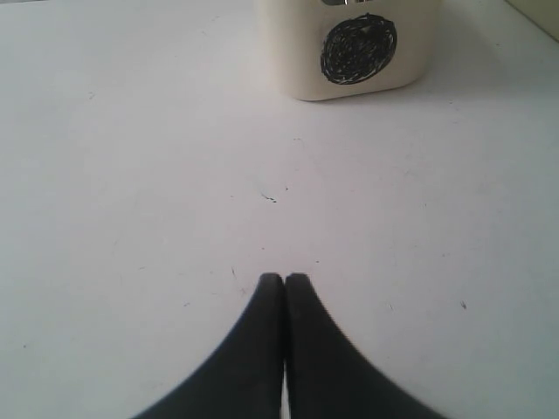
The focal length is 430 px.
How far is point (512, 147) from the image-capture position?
34.1 cm

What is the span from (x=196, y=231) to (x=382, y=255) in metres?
0.12

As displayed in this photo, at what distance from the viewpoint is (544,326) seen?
9.03 inches

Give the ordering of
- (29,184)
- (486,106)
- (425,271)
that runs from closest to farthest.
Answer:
(425,271)
(29,184)
(486,106)

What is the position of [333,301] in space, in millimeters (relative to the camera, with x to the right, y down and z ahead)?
(32, 64, 249)

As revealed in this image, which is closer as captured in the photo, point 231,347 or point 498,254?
point 231,347

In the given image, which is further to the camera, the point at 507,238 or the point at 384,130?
the point at 384,130

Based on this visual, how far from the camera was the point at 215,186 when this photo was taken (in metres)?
0.33

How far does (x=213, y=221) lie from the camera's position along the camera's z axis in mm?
304

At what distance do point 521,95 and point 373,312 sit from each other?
0.27m

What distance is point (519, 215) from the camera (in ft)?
0.94

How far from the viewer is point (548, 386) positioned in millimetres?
207

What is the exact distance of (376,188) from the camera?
0.32 metres

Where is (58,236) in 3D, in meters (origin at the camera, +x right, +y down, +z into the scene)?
(-0.153, 0.033, 0.303)

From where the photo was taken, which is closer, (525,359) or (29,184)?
(525,359)

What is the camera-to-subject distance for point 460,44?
47.4cm

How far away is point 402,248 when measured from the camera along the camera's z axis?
0.900ft

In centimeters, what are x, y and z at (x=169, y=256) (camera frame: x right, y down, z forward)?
(-7.1, 4.3, 28.3)

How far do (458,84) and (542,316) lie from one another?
0.25 meters

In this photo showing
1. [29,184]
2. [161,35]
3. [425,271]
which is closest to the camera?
[425,271]

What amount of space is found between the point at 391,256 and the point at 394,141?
0.12 metres

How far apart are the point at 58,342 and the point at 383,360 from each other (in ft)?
0.58

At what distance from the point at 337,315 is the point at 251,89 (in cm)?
26.9
